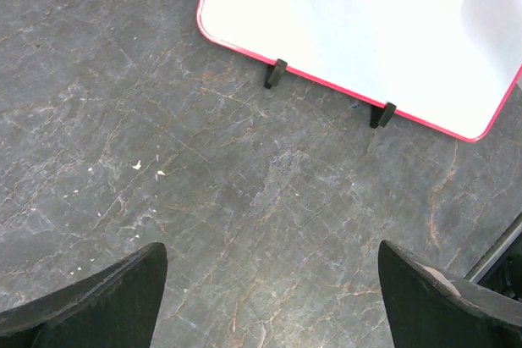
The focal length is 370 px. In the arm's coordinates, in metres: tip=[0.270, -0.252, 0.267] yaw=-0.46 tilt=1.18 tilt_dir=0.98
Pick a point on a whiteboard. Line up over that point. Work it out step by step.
Whiteboard: pixel (425, 55)
Going straight down, the gripper lands at: (200, 286)
Error right in the picture ≈ 0.260 m
Error up in the picture ≈ 0.282 m
Picture right, in the arm's axes = (cos(yaw), sin(yaw)) = (cos(-0.46), sin(-0.46)) = (0.896, -0.444)
Picture up, in the arm's axes = (-sin(yaw), cos(yaw)) = (0.444, 0.896)
Move = error right * picture right + error up * picture up = 0.260 * (0.896, -0.444) + 0.282 * (0.444, 0.896) = (0.358, 0.137) m
New position = tip + move = (0.270, -0.252) + (0.358, 0.137) = (0.628, -0.115) m
Distance to move = sqrt(0.358^2 + 0.137^2) = 0.383 m
Lined up before the move (within 0.02 m)? 0.383 >= 0.02, so no
